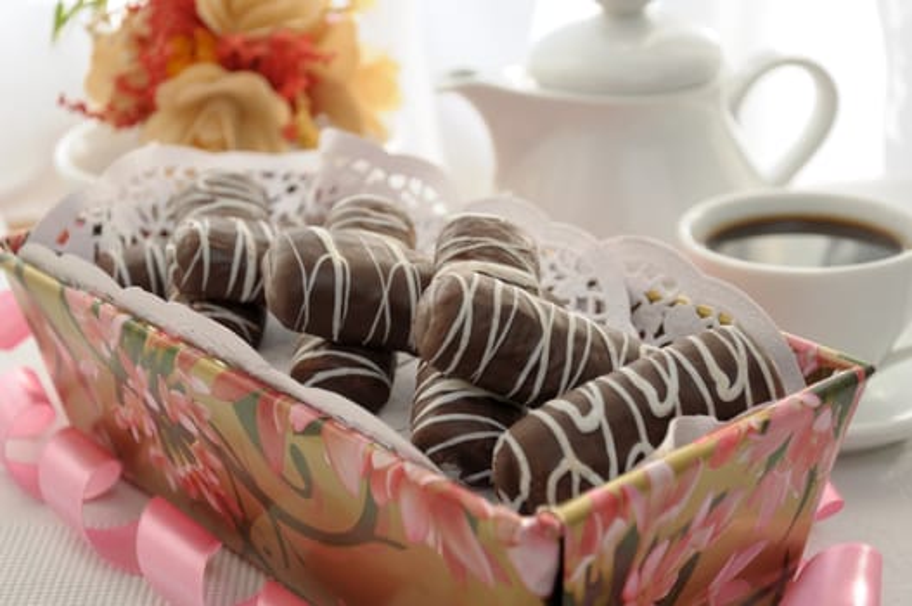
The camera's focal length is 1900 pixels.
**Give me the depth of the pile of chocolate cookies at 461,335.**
20.9 inches

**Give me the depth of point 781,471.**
20.5 inches

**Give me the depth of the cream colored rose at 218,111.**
31.0 inches

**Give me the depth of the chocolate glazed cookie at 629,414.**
20.4 inches

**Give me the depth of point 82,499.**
24.2 inches

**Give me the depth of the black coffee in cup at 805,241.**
26.5 inches

